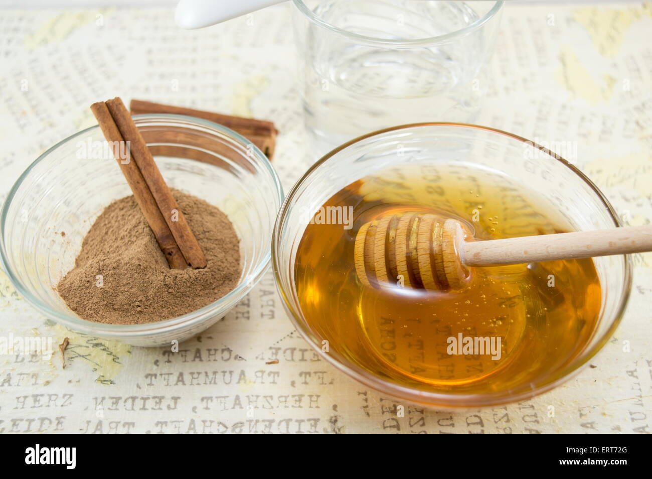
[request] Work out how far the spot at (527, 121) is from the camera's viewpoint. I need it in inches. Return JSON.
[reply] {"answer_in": 15.8}
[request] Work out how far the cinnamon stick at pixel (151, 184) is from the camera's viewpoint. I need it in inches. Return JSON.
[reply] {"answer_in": 13.1}
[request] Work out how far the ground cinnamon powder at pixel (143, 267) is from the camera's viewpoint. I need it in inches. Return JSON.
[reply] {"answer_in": 12.6}
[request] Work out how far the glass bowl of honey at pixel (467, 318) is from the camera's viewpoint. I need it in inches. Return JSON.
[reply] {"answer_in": 12.4}
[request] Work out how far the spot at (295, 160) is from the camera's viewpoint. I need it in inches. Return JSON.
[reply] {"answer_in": 15.4}
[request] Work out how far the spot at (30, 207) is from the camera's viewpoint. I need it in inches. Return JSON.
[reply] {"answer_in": 13.4}
